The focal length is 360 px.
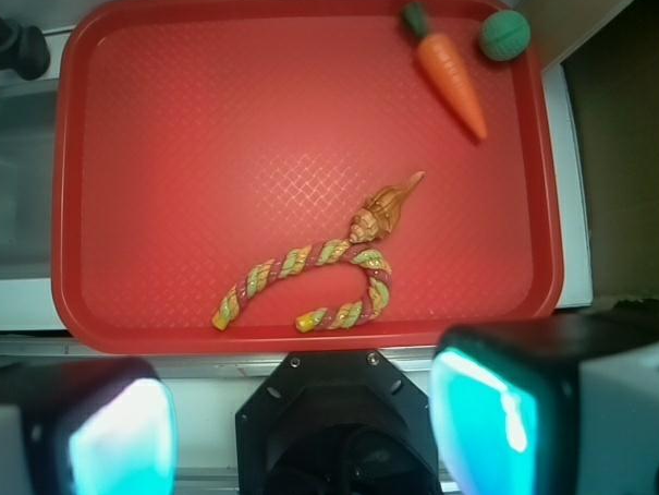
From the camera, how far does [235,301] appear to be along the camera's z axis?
0.274 m

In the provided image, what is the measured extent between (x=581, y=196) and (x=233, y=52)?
332mm

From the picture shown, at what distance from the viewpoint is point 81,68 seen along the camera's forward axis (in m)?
0.285

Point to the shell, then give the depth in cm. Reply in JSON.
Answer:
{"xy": [382, 212], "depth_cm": 28.7}

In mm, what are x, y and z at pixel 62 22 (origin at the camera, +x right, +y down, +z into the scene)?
(-246, -210, 294)

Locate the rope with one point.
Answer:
(309, 255)

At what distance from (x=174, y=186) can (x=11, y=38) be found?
0.199 metres

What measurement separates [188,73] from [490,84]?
0.864 feet

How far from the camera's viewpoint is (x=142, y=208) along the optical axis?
0.284 meters

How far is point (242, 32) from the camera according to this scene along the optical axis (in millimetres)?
304

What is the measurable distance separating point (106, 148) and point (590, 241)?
1.407 ft

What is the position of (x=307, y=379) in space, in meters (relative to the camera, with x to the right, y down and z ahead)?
(-0.016, 0.097, 0.260)

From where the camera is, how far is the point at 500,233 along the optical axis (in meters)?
0.305

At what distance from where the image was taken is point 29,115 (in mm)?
292

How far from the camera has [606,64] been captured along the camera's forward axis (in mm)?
282

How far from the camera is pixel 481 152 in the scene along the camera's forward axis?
31.0 centimetres
